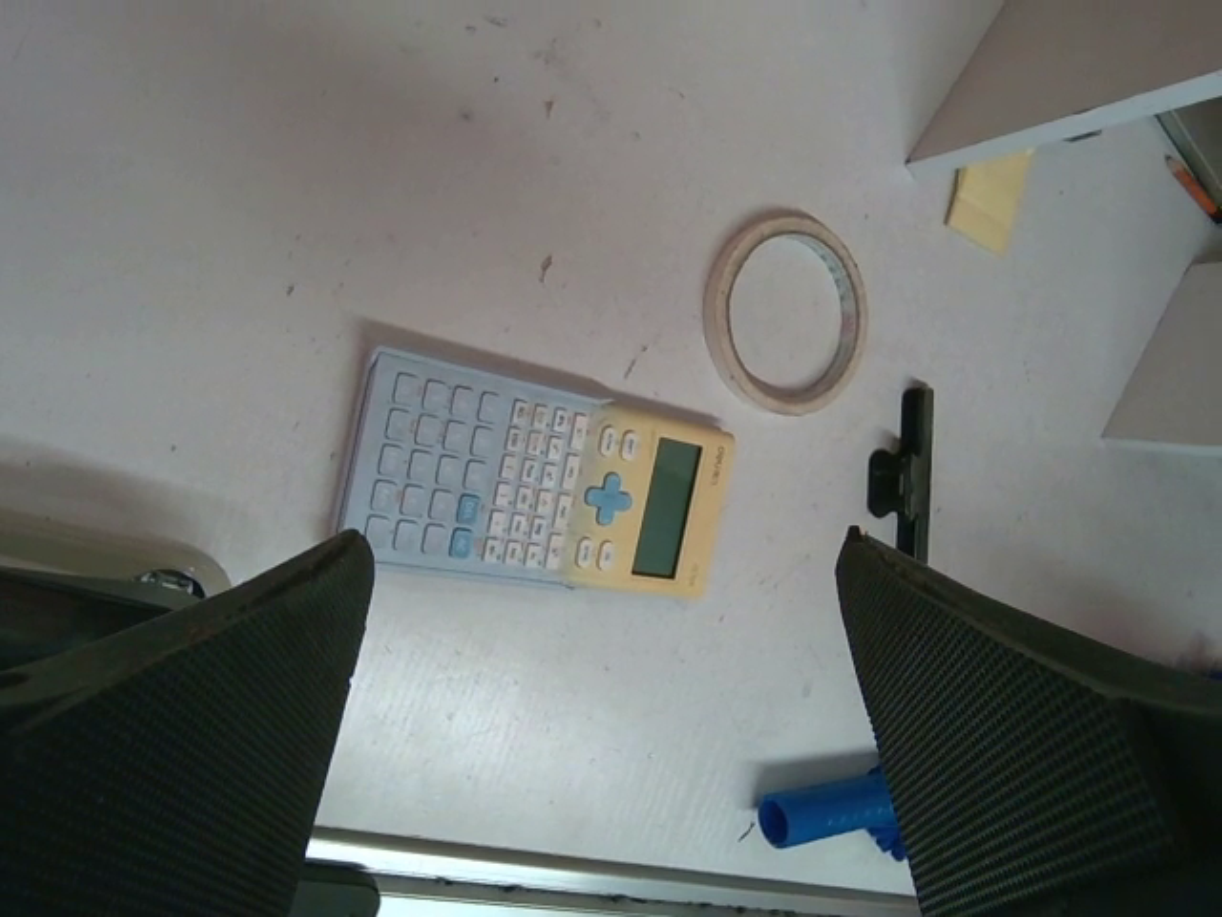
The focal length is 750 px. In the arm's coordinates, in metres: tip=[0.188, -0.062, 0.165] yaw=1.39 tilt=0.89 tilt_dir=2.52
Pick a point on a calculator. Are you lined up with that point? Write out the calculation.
Calculator: at (489, 476)
Spot straight below the gripper: (422, 472)
Gap right in the picture ≈ 0.025 m
Gap up in the picture ≈ -0.003 m
Picture right, in the arm's axes = (cos(yaw), sin(yaw)) = (cos(1.39), sin(1.39)) = (0.180, 0.984)
Picture up, in the arm's axes = (-sin(yaw), cos(yaw)) = (-0.984, 0.180)
Move = gap right · picture right + gap up · picture up = 0.025 · (0.180, 0.984) + (-0.003) · (-0.984, 0.180) = (0.007, 0.024) m
Target = tip + move = (0.188, -0.062) + (0.007, 0.024) = (0.195, -0.038) m
Distance to move = √(0.007² + 0.024²) = 0.025 m
Lined up (within 0.02 m)? 0.025 ≥ 0.02, so no
